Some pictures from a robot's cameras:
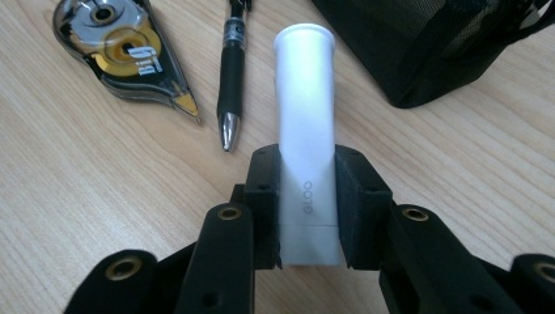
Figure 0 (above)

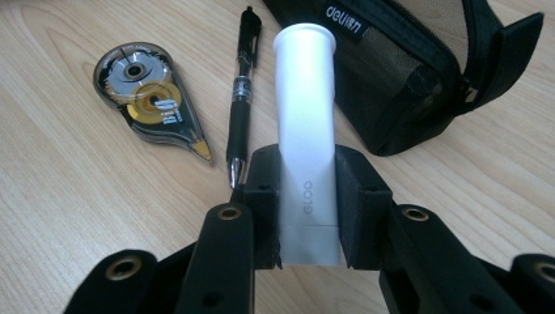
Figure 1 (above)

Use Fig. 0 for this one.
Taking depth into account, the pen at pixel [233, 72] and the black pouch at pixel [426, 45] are 8.2 centimeters apart.
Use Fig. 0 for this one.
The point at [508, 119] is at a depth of 13.6 centimeters.
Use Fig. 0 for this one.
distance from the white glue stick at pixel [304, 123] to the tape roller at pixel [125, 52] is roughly 9.8 centimeters
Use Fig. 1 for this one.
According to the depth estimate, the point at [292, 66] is 11.5 centimeters from the camera.
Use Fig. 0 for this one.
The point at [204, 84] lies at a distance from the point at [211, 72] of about 0.8 centimeters.
